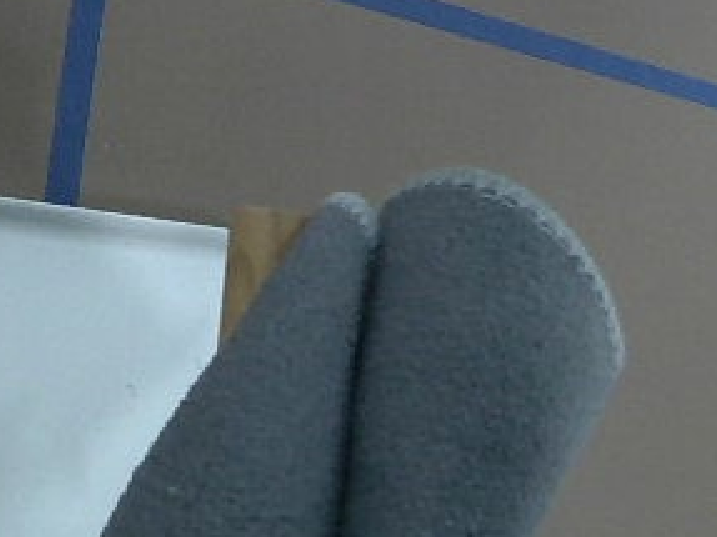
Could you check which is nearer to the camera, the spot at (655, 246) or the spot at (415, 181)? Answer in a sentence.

The nearer to the camera, of the spot at (655, 246) and the spot at (415, 181), is the spot at (415, 181).

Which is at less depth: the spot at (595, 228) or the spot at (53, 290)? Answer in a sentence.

Of the spot at (53, 290) and the spot at (595, 228), the one nearer the lens is the spot at (53, 290).

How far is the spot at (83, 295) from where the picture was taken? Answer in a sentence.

The camera sees the spot at (83, 295) at a depth of 334 mm.

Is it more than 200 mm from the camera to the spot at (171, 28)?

Yep.

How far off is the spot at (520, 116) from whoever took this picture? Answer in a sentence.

Looking through the camera, the spot at (520, 116) is about 429 mm away.

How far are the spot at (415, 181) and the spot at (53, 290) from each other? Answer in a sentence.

As the crow flies, the spot at (415, 181) to the spot at (53, 290) is 135 mm.

